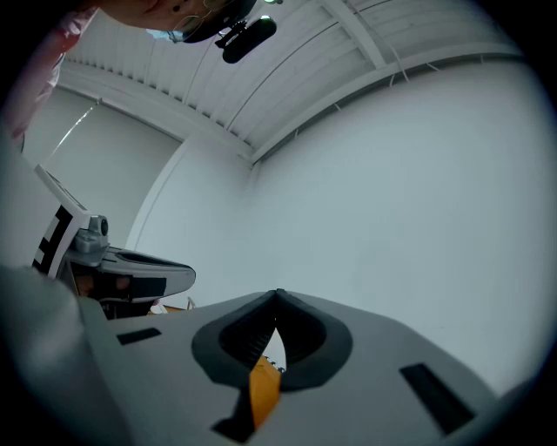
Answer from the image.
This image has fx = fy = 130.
**How far is the plain white wall at 399,192 from me, looking through this camera? Tell me briefly.**
The camera is 41.8 centimetres from the plain white wall at 399,192.

**How far is the point at 276,107 from me, looking through this camera? Tell me briefly.**
The camera is 114.1 centimetres from the point at 276,107.

**How far is the point at 393,295 from me, looking through this camera? Tell me briefly.**
The camera is 32.5 centimetres from the point at 393,295.

**How far is the point at 302,153 from me, looking through this camera? Tell me briefly.**
The camera is 104.1 centimetres from the point at 302,153.

**How far is the point at 350,153 from me, looking through this camera? Tell me briefly.**
The camera is 67.0 centimetres from the point at 350,153.

**How far is the point at 289,145 from me, looking through this camera? Tell me briefly.**
The camera is 128.0 centimetres from the point at 289,145.

**Along the viewing direction, how far away is the point at 268,275? Tell me briefly.**
Close to 79.2 centimetres.

**The point at 302,153 from the plain white wall at 399,192, distance? Tell me briefly.**
It comes to 83.8 centimetres.

